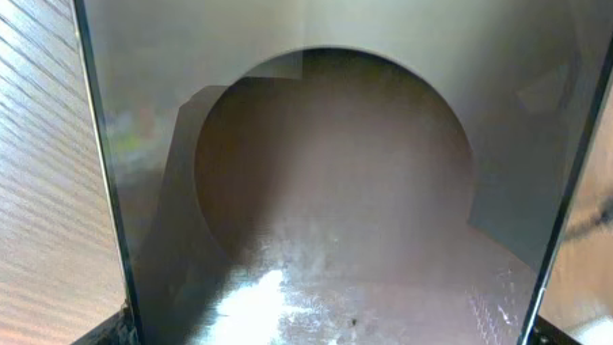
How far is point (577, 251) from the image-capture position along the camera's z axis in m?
0.299

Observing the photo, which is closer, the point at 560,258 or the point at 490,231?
the point at 490,231

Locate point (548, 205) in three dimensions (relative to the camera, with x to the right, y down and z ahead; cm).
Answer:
(4.2, 0.6, 7.3)

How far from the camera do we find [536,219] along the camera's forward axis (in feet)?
0.242

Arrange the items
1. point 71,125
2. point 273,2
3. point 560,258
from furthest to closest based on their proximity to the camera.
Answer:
1. point 560,258
2. point 71,125
3. point 273,2

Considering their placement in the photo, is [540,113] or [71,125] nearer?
[540,113]

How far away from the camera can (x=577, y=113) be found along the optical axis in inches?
2.63

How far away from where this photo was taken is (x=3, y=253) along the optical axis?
157 mm

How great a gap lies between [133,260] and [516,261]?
2.76 inches

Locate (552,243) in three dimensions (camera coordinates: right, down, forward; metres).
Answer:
(0.044, 0.013, 0.075)

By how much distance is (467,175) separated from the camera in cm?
7.3

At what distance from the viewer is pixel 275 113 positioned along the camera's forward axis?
2.82 inches

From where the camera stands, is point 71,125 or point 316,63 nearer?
point 316,63

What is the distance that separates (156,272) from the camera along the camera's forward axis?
0.084 meters

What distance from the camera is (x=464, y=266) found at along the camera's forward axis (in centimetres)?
7.9

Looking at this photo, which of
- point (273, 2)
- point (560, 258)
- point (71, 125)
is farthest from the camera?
point (560, 258)

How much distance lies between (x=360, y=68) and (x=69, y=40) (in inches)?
2.86

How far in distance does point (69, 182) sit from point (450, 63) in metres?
0.120

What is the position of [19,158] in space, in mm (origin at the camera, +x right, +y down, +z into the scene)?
(-79, -4, 127)

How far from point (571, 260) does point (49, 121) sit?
334mm

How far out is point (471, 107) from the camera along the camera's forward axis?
0.069 m

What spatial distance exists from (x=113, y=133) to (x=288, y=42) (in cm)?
3.3

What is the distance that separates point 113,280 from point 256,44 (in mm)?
153
